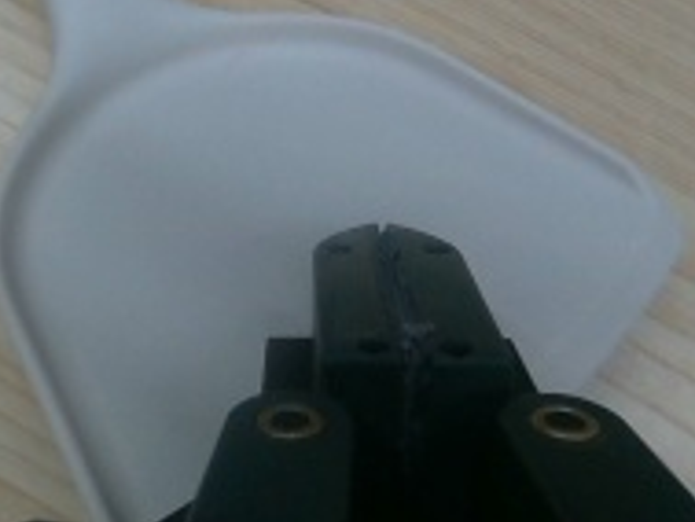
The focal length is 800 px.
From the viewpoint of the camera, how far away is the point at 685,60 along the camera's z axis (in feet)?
0.62

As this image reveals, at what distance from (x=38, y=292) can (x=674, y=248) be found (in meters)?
0.12

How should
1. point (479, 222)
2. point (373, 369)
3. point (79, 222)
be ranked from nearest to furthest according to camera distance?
point (373, 369)
point (79, 222)
point (479, 222)

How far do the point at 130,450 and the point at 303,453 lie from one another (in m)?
0.05

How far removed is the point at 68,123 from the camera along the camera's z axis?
0.481ft

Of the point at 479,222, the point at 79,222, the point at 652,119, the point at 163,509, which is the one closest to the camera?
the point at 163,509

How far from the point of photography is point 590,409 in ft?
0.25

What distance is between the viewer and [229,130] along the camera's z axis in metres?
0.15

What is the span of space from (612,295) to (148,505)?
95 mm

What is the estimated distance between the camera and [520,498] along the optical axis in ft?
0.23

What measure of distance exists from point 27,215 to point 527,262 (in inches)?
3.61

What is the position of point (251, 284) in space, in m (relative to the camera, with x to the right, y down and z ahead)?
(-0.016, 0.004, 0.132)

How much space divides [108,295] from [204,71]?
0.178 feet

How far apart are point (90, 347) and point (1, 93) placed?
57 millimetres

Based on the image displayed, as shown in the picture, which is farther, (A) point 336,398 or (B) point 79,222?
(B) point 79,222

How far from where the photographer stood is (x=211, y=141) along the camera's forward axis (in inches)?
5.96

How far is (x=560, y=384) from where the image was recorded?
136 millimetres

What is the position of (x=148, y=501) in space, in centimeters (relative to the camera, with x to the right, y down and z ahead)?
(-2.6, 3.1, 10.3)

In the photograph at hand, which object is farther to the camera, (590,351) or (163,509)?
(590,351)

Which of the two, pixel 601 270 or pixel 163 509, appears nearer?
pixel 163 509

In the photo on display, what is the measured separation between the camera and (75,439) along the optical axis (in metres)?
0.12

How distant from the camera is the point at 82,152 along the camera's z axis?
144mm

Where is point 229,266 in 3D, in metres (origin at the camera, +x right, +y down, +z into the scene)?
(-0.020, 0.001, 0.133)
